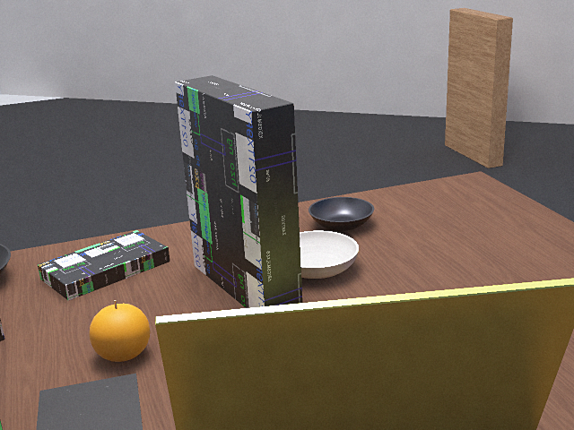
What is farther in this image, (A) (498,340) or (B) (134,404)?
(B) (134,404)

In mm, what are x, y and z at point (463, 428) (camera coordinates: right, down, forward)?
(159, 193, 667)

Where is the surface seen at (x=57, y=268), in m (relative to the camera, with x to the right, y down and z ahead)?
(-0.315, 0.073, 1.017)

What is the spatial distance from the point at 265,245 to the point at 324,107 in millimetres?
3771

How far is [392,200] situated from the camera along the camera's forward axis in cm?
125.4

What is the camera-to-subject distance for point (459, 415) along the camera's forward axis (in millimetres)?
652

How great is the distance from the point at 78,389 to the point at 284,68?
3923mm

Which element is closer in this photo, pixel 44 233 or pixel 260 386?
pixel 260 386

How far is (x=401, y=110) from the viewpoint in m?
4.389

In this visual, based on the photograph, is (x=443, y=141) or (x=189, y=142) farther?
(x=443, y=141)

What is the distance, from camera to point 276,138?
2.706 ft

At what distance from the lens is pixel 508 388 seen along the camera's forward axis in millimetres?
633

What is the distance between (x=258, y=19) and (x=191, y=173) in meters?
3.691

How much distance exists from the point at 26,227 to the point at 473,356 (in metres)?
2.766

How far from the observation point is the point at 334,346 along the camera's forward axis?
0.570 metres

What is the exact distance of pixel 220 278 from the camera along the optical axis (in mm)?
986

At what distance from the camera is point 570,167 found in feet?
11.290
